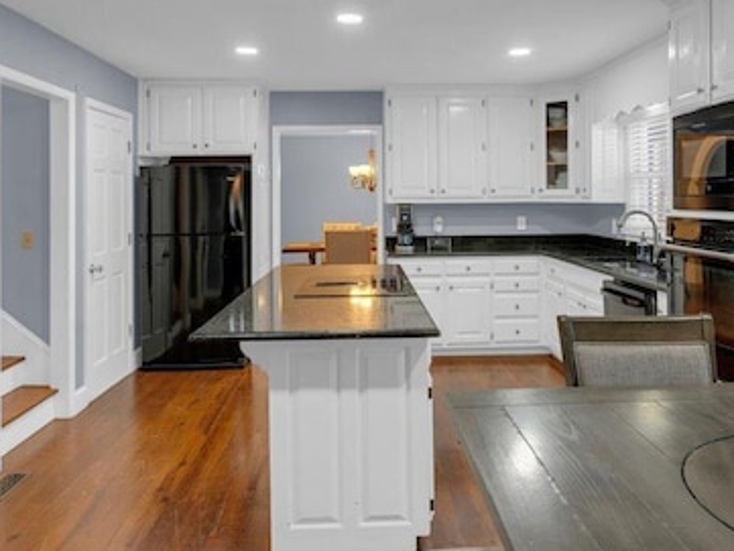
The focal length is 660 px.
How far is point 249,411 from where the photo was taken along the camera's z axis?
4335 mm

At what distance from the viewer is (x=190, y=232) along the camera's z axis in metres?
5.32

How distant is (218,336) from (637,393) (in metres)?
1.33

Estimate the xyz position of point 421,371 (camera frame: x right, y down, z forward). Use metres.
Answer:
(0.20, 0.35, 2.43)

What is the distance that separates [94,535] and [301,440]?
1.02 m

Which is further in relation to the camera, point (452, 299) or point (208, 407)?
point (452, 299)

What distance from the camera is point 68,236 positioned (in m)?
4.23

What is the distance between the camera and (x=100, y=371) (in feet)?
15.7

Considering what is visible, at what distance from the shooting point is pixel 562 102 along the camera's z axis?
224 inches

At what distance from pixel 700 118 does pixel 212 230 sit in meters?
3.63

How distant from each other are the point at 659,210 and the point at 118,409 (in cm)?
395

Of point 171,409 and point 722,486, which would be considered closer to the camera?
point 722,486

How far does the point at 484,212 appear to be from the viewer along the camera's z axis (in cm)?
613

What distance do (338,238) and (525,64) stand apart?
1996 millimetres

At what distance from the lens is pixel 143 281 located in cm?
532

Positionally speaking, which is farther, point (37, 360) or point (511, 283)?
point (511, 283)

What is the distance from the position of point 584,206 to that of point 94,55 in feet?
14.0

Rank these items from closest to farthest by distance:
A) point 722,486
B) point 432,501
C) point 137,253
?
point 722,486
point 432,501
point 137,253

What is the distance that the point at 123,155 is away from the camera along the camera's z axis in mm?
5122

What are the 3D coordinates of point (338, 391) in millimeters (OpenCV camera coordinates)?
(-101, 416, 2430)

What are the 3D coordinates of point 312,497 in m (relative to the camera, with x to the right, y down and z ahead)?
(-0.20, 0.81, 2.48)

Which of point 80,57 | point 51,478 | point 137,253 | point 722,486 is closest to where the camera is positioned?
point 722,486

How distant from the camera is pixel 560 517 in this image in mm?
1003
